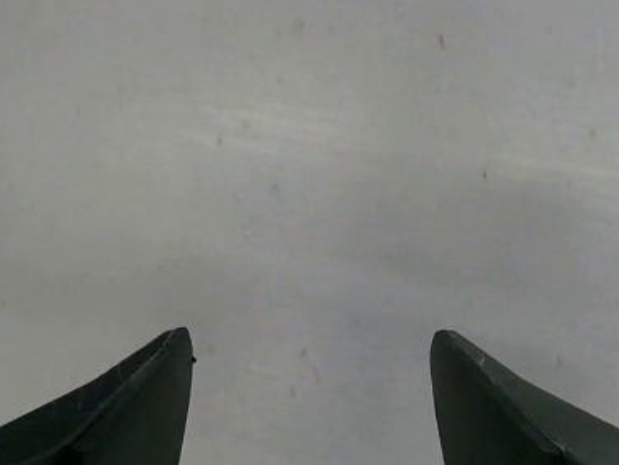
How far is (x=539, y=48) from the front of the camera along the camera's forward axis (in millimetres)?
238

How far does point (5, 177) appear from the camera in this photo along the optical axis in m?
0.320

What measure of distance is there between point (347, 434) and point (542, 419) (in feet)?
0.617

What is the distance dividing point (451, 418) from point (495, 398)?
0.031 meters

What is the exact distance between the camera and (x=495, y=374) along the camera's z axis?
0.365ft

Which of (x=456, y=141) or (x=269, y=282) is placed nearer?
(x=456, y=141)

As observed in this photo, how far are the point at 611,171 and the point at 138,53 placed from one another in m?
0.203

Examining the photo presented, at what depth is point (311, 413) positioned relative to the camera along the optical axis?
27.3 centimetres

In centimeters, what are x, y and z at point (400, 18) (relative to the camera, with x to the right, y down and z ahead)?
(3.5, -8.3, 25.4)

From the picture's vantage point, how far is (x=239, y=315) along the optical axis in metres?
0.282

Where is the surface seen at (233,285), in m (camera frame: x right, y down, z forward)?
(-0.033, 0.023, 0.282)

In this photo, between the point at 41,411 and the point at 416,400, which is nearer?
the point at 41,411

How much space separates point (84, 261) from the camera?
0.307 m

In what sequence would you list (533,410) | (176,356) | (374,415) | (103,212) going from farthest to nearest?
(103,212) > (374,415) > (176,356) > (533,410)

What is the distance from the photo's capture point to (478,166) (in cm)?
24.6

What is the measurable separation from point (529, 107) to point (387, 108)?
0.176ft

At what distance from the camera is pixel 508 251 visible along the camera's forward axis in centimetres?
24.4

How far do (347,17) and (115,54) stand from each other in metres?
0.109

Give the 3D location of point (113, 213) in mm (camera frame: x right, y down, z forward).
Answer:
(-91, -9, 300)

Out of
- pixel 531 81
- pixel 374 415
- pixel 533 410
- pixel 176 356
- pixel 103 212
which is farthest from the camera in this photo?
pixel 103 212

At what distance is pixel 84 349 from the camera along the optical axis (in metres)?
0.309

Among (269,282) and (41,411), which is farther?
(269,282)

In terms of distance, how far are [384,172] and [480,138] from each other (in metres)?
0.039
